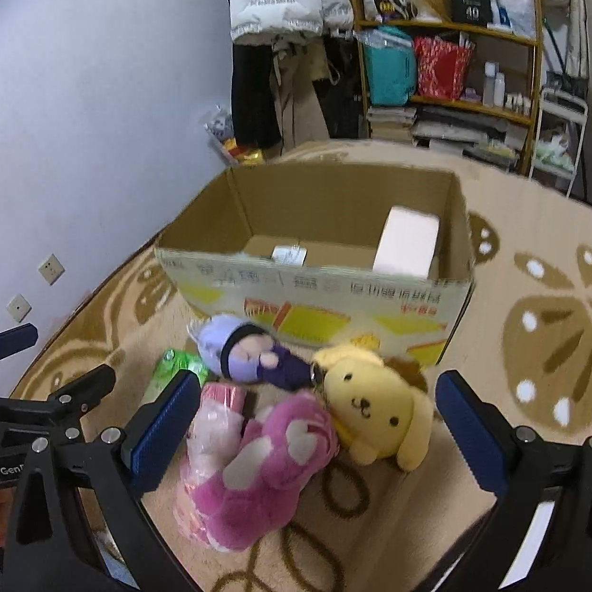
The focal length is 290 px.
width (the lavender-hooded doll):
4.8 centimetres
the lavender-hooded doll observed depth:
20.9 centimetres
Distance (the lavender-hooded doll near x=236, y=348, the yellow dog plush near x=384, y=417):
11.6 centimetres
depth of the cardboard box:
31.3 centimetres
